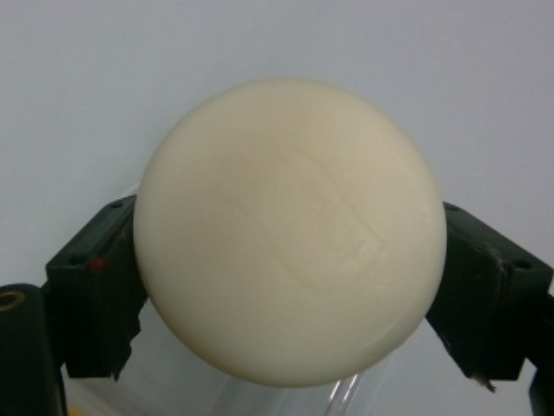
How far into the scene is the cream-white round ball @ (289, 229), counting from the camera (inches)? 2.6 inches
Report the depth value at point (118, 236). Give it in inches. 2.9 inches
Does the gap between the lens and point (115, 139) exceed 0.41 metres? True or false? False
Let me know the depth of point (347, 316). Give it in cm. 6.5 centimetres
